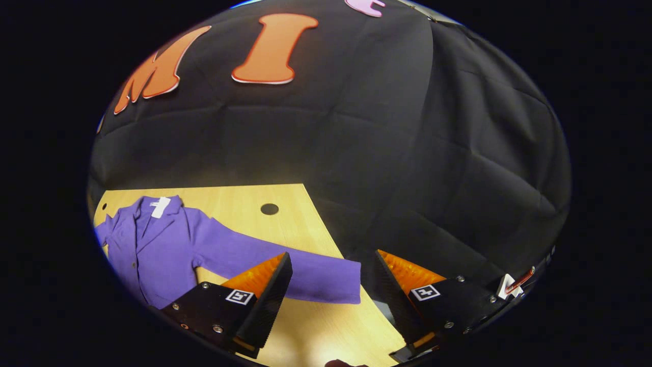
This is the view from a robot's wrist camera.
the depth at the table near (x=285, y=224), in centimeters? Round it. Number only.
41
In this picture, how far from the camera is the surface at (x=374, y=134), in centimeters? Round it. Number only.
53
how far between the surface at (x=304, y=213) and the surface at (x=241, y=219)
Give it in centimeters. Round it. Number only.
18
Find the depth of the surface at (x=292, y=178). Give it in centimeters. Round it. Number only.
57
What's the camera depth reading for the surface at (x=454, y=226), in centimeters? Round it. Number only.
49
